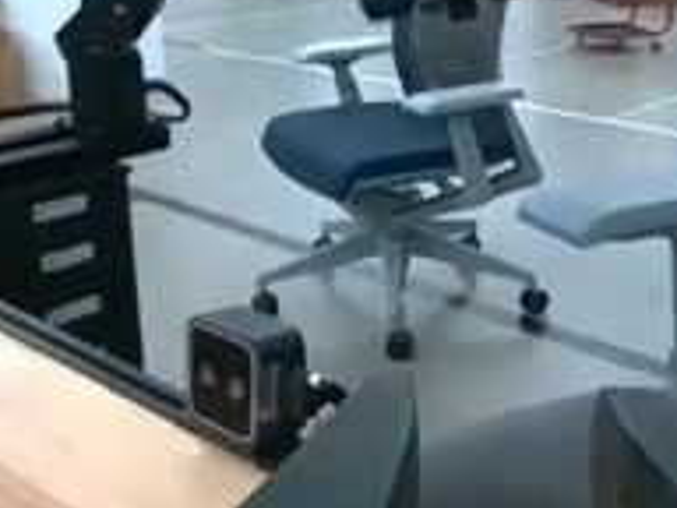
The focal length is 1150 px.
Give me the range from the camera to the spot at pixel (347, 442).
Answer: Approximately 89 millimeters.
Is the spot at pixel (104, 460) at a shallower depth than the spot at pixel (632, 365)?
Answer: Yes.
Along the viewing direction, how far away is the spot at pixel (89, 502)?
Answer: Approximately 448 millimeters.
